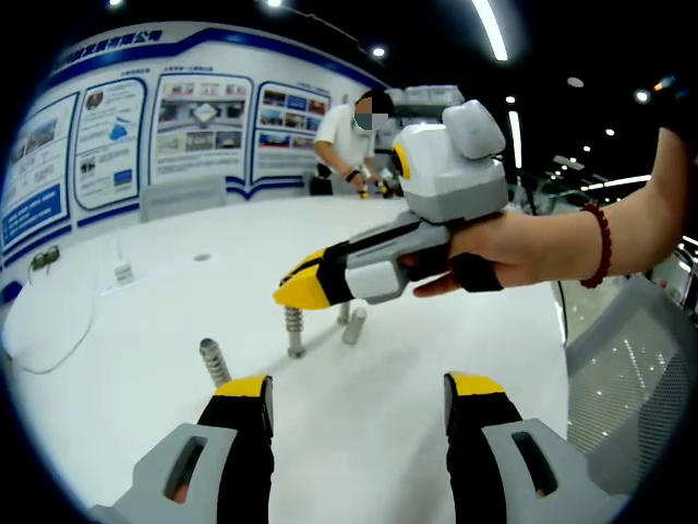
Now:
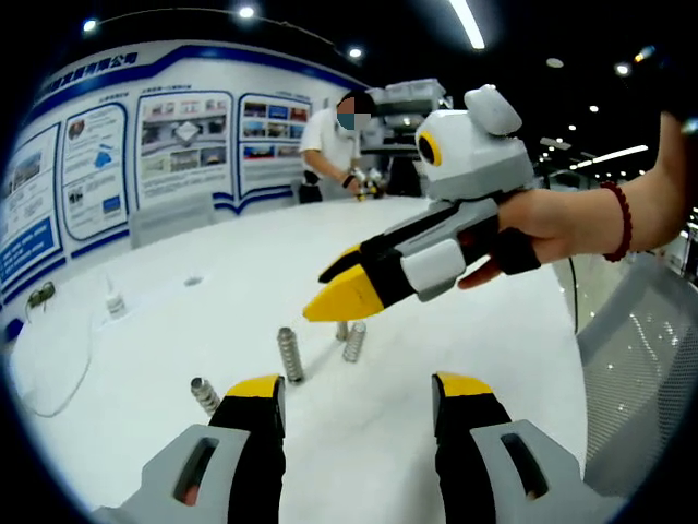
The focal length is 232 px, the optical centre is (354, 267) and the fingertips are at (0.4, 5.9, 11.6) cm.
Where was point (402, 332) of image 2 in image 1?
[401, 323]
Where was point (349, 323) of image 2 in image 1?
[350, 309]
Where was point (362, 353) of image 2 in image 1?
[361, 338]
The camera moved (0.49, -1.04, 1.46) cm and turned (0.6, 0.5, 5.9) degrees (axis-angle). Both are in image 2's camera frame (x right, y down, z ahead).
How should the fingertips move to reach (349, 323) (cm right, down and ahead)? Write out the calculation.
Match in image 1: (350, 309)
Lens distortion: too large to triangulate
Depth by eye: about 27.1 cm
Right of the camera: about -0.6 cm
Down from the camera: about 6.7 cm
From the fingertips = (right, down, depth) - fingertips = (-0.6, 6.7, 27.1) - (0.4, 5.9, 11.6) = (-1.0, 0.8, 15.5) cm
Between the fingers? no
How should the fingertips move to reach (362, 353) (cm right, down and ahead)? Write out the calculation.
Match in image 1: (361, 338)
Lens distortion: too large to triangulate
Depth by eye: about 22.4 cm
Right of the camera: about 0.8 cm
Down from the camera: about 8.7 cm
From the fingertips = (right, down, depth) - fingertips = (0.8, 8.7, 22.4) - (0.4, 5.9, 11.6) = (0.4, 2.8, 10.8) cm
Between the fingers? no
